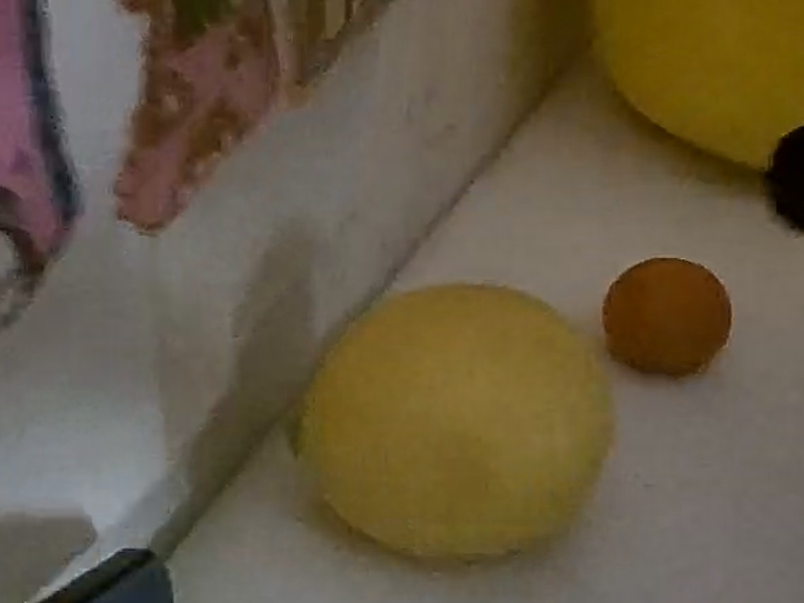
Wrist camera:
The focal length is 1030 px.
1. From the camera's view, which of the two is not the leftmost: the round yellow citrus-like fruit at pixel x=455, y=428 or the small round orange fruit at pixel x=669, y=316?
the small round orange fruit
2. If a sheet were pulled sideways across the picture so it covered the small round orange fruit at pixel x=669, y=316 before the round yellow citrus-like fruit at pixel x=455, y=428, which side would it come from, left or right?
right
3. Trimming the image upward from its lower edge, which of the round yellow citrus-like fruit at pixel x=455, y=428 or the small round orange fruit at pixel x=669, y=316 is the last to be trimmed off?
the small round orange fruit
